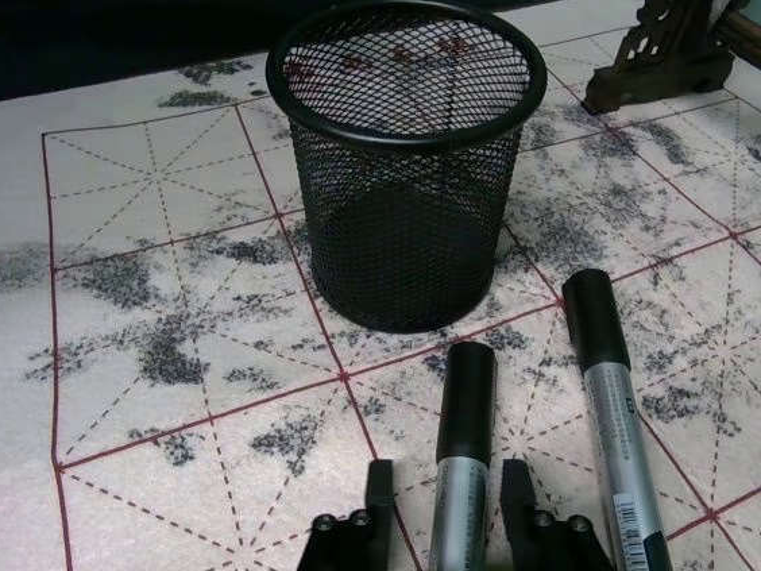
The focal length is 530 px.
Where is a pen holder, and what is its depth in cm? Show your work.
Pixel: (405, 191)
Edges: (301, 188), (521, 136)
Size in the image = sqrt((521 - 301)^2 + (188 - 136)^2) = 226 px
True size: about 7.5 cm
Distance from the camera = focal length * true size / size in the image = 530 * 7.5 / 226 = 17.6 cm
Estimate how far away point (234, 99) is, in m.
0.312
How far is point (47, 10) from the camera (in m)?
0.366
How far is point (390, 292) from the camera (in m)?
0.202
